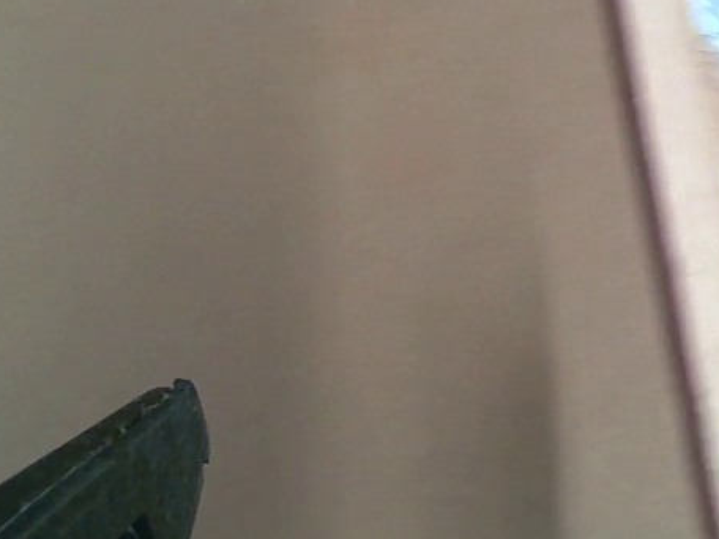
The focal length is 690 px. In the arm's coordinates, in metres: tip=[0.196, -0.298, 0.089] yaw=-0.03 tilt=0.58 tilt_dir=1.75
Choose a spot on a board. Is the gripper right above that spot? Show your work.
Board: at (253, 193)
Going straight down, the gripper lands at: (507, 349)
Error right in the picture ≈ -0.070 m
Error up in the picture ≈ 0.042 m
Picture right, in the arm's axes = (cos(yaw), sin(yaw)) = (cos(-0.03), sin(-0.03)) = (1.000, -0.030)
Picture up, in the arm's axes = (-sin(yaw), cos(yaw)) = (0.030, 1.000)
Move = error right * picture right + error up * picture up = -0.070 * (1.000, -0.030) + 0.042 * (0.030, 1.000) = (-0.069, 0.044) m
Goal = tip + move = (0.196, -0.298) + (-0.069, 0.044) = (0.127, -0.254) m
Length of the move = sqrt((-0.069)^2 + 0.044^2) = 0.082 m
Lined up (within 0.02 m)? 0.082 >= 0.02, so no
